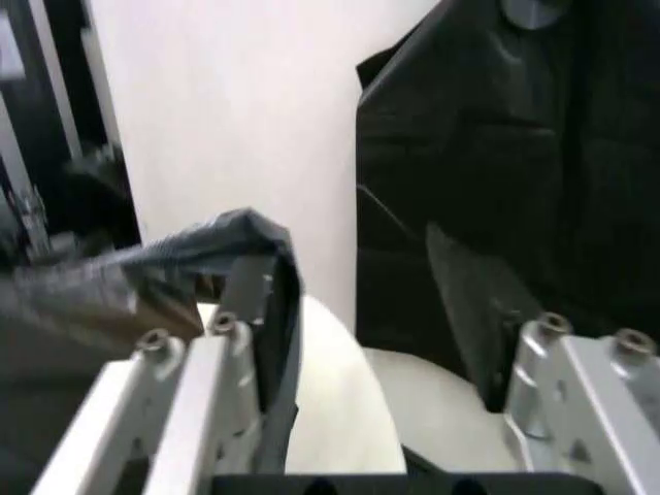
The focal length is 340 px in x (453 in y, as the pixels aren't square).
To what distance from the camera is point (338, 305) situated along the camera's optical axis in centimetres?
50.6

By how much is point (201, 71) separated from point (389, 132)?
33.1 cm

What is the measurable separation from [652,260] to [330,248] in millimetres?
334

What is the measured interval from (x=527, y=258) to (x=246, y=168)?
393 millimetres

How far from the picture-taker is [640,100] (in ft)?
0.779

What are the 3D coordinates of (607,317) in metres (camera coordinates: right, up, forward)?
(0.245, -0.044, 0.288)

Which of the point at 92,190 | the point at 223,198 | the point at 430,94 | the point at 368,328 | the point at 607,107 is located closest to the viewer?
the point at 607,107

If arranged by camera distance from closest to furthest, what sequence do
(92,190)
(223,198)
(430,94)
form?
(430,94) < (223,198) < (92,190)

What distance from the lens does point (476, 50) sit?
0.288 meters

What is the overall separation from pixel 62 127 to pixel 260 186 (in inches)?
35.33

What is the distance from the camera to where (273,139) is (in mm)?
481

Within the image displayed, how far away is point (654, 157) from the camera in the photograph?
24.2 centimetres

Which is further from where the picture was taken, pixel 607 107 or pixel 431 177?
pixel 431 177

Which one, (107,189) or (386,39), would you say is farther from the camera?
(107,189)

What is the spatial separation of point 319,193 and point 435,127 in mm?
184

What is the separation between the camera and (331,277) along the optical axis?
1.634 ft

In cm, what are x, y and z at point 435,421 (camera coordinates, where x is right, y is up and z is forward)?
(15.5, -18.1, 47.1)

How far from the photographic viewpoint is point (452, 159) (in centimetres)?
32.4

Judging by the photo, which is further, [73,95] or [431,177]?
[73,95]

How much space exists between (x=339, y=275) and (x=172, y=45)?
1.265 feet

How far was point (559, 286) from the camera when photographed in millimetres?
302

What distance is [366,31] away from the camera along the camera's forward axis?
1.199 ft

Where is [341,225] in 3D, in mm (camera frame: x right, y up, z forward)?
(21, 25, 459)
